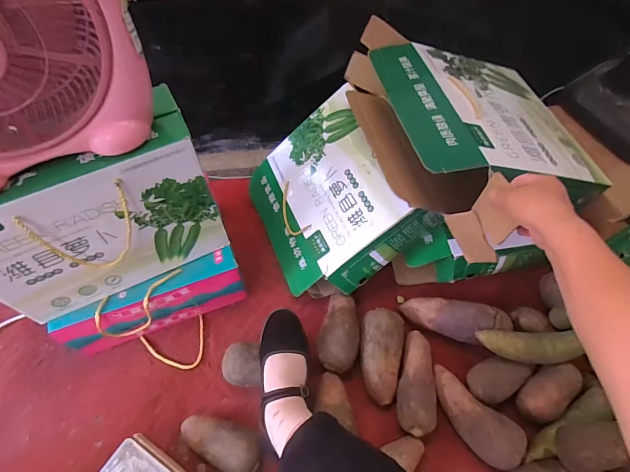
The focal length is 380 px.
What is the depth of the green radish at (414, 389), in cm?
68.8
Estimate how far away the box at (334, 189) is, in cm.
83.6
